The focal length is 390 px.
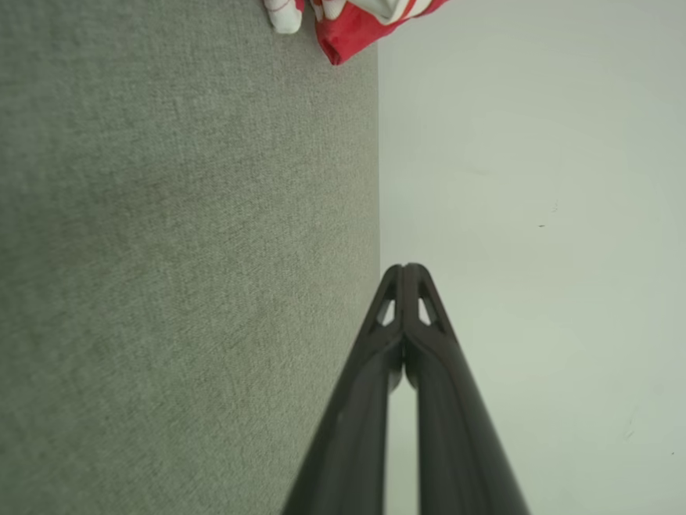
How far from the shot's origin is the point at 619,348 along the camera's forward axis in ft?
1.54

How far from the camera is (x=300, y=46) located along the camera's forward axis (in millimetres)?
209

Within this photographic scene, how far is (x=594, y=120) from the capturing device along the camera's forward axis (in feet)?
1.35

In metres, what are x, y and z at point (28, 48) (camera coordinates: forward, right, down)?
(0.092, -0.073, -0.048)

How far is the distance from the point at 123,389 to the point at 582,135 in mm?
495

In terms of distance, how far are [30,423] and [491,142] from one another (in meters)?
0.48

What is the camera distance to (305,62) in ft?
0.71

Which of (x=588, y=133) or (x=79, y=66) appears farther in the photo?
(x=588, y=133)

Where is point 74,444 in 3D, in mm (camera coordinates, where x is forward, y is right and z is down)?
(125, -81, 56)

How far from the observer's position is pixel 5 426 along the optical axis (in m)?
0.11

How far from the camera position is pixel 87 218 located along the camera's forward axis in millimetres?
115

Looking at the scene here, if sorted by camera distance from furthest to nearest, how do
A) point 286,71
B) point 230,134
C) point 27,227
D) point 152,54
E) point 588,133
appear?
point 588,133, point 286,71, point 230,134, point 152,54, point 27,227

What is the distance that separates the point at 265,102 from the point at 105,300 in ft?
0.36

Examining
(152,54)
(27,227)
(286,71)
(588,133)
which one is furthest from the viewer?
(588,133)

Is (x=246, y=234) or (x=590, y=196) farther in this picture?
(x=590, y=196)

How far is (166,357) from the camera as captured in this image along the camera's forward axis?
0.15 m

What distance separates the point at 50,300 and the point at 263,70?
4.95 inches

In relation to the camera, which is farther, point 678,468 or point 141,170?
point 678,468

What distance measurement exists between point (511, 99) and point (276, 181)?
364 millimetres

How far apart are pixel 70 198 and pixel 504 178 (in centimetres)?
46.0

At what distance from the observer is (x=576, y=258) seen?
45.7 centimetres

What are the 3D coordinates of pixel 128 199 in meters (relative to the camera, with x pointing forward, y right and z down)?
(0.126, -0.066, -0.018)

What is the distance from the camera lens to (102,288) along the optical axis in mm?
124
